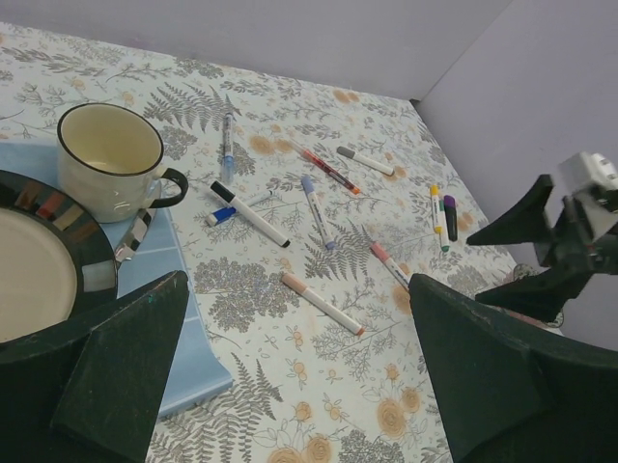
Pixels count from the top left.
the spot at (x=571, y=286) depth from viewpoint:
36.2 centimeters
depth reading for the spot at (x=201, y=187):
47.8 centimeters
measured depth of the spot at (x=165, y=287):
12.6 centimeters
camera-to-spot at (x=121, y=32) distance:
54.0 centimeters
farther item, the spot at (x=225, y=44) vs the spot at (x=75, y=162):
the spot at (x=225, y=44)
